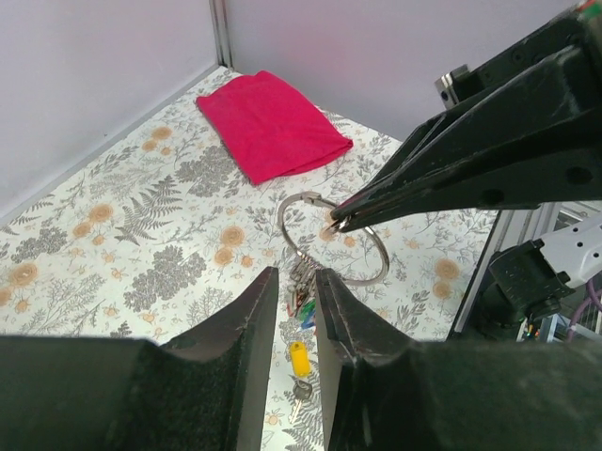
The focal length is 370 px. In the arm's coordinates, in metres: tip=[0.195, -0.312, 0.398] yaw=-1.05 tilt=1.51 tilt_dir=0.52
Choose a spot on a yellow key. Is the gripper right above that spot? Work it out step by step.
Yellow key: at (299, 357)
Going straight down, the gripper lands at: (283, 426)
Offset right in the picture ≈ 0.020 m
Offset up in the picture ≈ 0.084 m
Picture right, in the arm's axes = (cos(yaw), sin(yaw)) = (cos(-1.05), sin(-1.05)) = (0.498, -0.867)
Picture up, in the arm's axes = (-sin(yaw), cos(yaw)) = (0.867, 0.498)
Move = offset right × picture right + offset up × picture up = 0.020 × (0.498, -0.867) + 0.084 × (0.867, 0.498) = (0.083, 0.024) m
New position = tip + move = (0.195, -0.312) + (0.083, 0.024) = (0.278, -0.288) m
Distance to move = √(0.083² + 0.024²) = 0.086 m
Lined up (within 0.02 m)? 0.086 ≥ 0.02, so no
